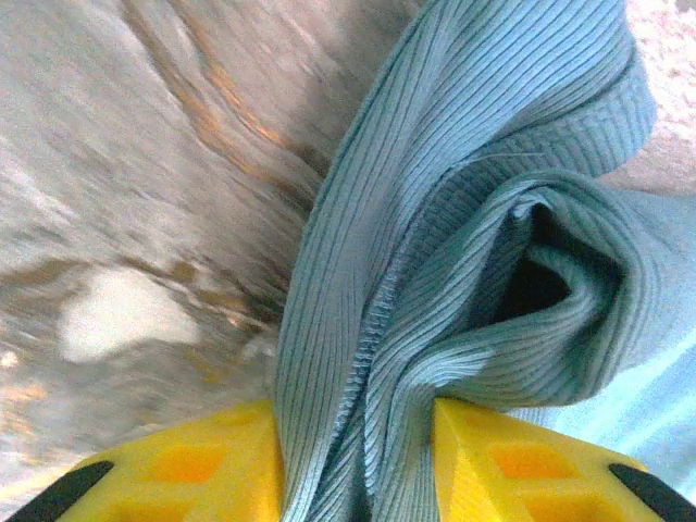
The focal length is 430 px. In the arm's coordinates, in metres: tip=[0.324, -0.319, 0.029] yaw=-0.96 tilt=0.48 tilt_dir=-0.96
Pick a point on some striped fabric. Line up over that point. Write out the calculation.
Striped fabric: pixel (470, 269)
Where the gripper would land: (359, 422)
Error right in the image ~ 0.021 m
Error up in the image ~ 0.035 m
Image right, in the arm's axes = (cos(yaw), sin(yaw)) = (cos(-0.96), sin(-0.96)) = (0.574, -0.819)
Image up, in the arm's axes = (-sin(yaw), cos(yaw)) = (0.819, 0.574)
Move = error right * image right + error up * image up = 0.021 * (0.574, -0.819) + 0.035 * (0.819, 0.574) = (0.041, 0.003) m
Target = tip + move = (0.324, -0.319) + (0.041, 0.003) = (0.365, -0.316) m
Distance to move = sqrt(0.041**2 + 0.003**2) = 0.041 m
Already lined up (within 0.02 m)? 0.041 >= 0.02, so no
